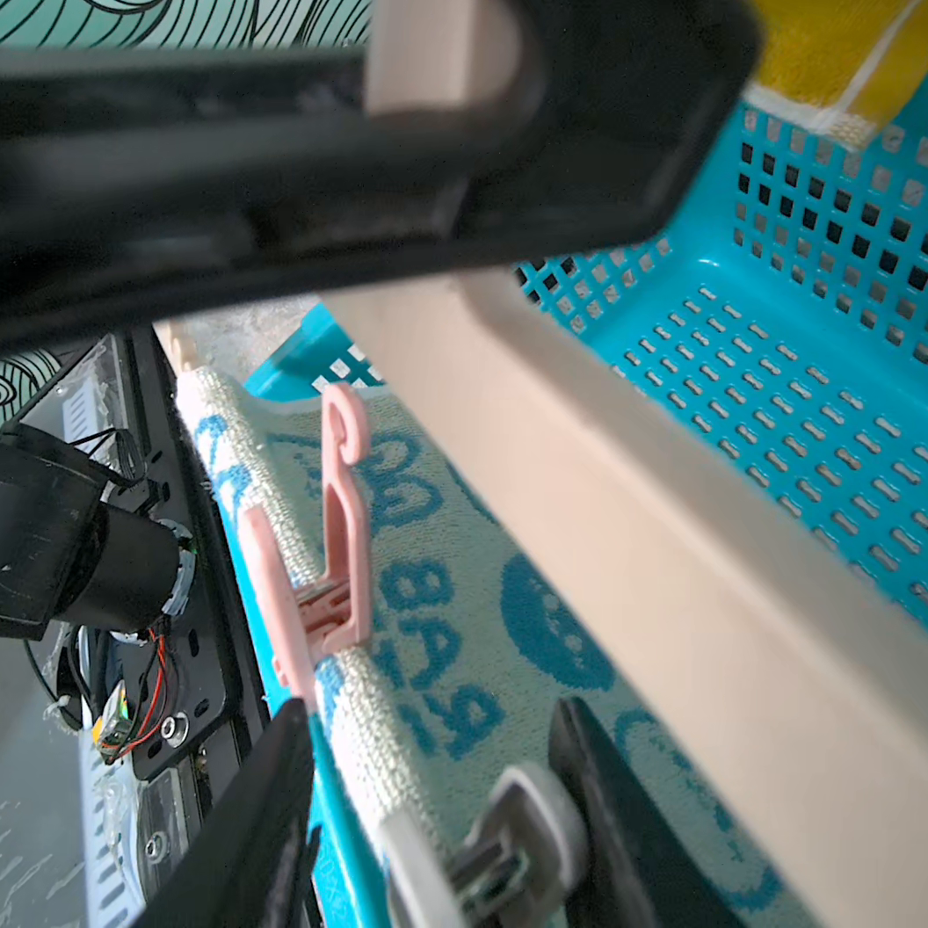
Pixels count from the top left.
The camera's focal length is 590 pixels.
The side of the gripper that the white clothespin at [511, 843] is on is the right.
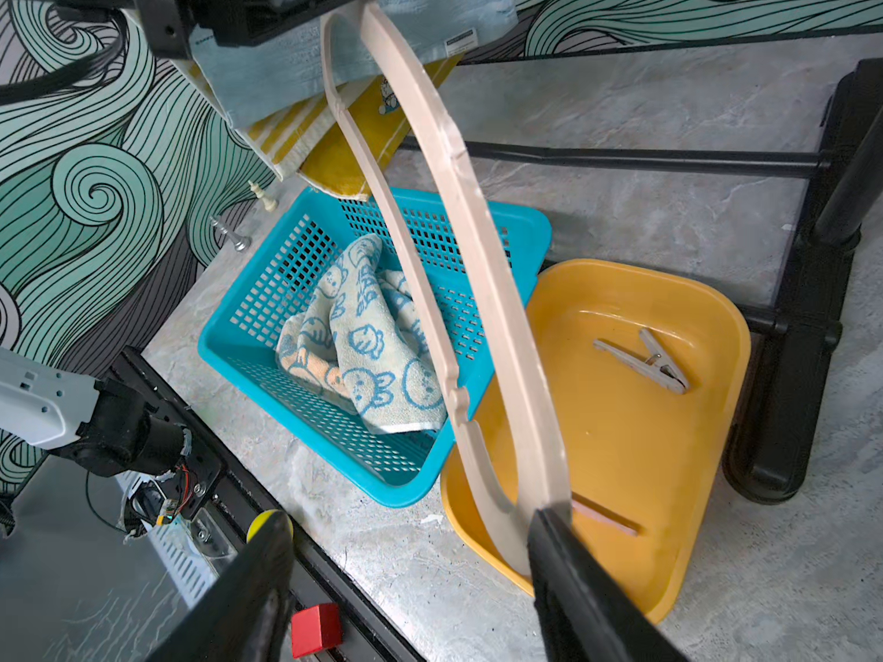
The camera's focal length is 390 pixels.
The side of the gripper that the orange plastic tray at [620, 448] is on is the right.
